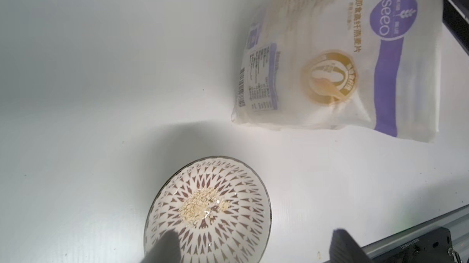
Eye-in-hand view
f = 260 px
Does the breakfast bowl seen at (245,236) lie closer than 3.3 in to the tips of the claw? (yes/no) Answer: no
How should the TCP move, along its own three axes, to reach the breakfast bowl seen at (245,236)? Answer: left: 0.3 in / down: 5.9 in / forward: 4.3 in
